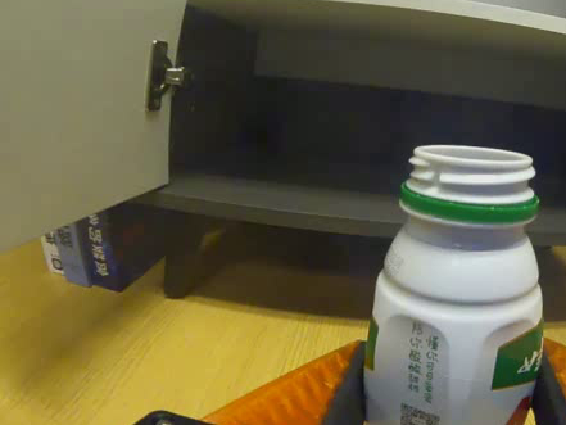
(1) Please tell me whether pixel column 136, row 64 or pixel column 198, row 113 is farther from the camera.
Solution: Pixel column 198, row 113 is further.
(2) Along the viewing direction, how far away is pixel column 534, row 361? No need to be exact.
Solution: Close to 10 centimetres.
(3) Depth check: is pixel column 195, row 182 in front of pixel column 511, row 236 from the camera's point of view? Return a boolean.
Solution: False
